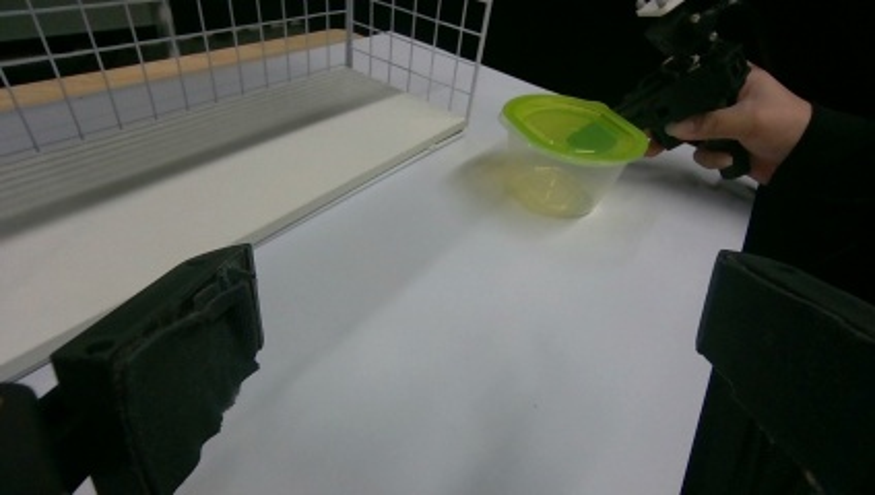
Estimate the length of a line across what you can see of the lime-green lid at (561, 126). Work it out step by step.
Real span ≈ 10.9 cm
Endpoints: (503, 116), (647, 143)
Span in the image = sqrt((647 - 503)^2 + (143 - 116)^2) = 147 px
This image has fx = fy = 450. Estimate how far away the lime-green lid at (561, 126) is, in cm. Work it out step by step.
Distance from the camera = focal length * real span / span in the image = 450 * 10.9 / 147 = 33.4 cm
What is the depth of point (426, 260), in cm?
28.4
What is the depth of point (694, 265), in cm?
32.4
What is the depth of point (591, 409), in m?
0.220
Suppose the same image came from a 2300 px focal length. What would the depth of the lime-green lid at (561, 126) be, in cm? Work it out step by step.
Distance from the camera = focal length * real span / span in the image = 2300 * 10.9 / 147 = 170.5 cm
